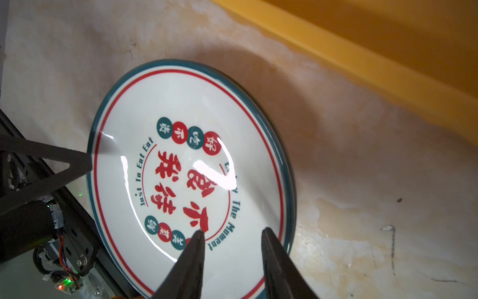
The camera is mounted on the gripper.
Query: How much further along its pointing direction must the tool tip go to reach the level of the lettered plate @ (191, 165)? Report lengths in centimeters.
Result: 6.0 cm
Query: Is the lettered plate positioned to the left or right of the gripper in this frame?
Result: left
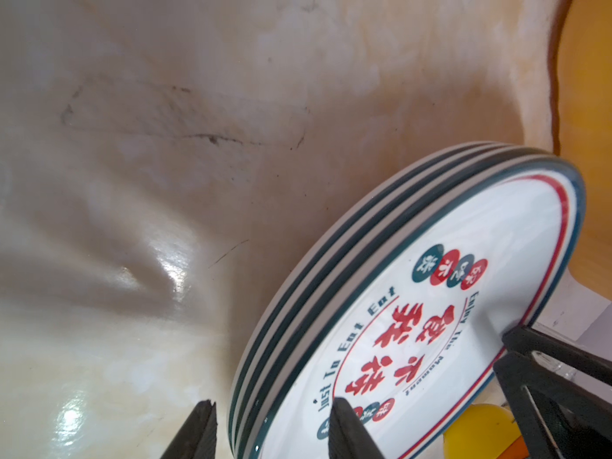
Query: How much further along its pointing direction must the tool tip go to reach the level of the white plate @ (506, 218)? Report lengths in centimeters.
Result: 5.0 cm
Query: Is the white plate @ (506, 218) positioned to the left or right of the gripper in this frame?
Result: right
